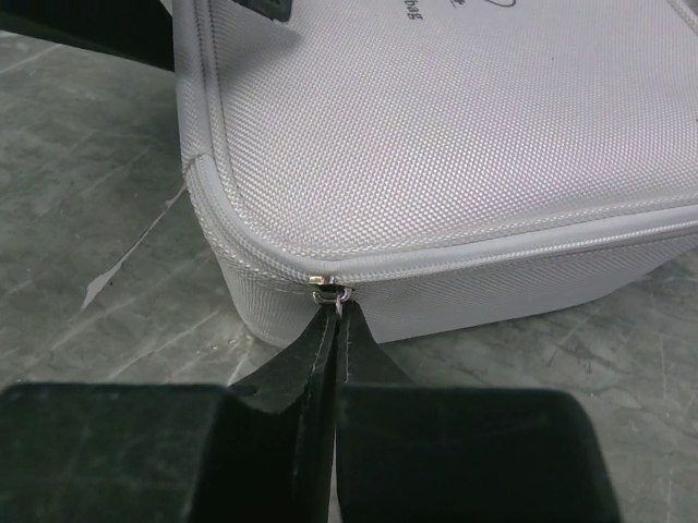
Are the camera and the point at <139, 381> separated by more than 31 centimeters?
no

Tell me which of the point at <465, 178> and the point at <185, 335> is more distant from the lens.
the point at <185, 335>

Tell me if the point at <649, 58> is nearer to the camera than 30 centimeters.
yes

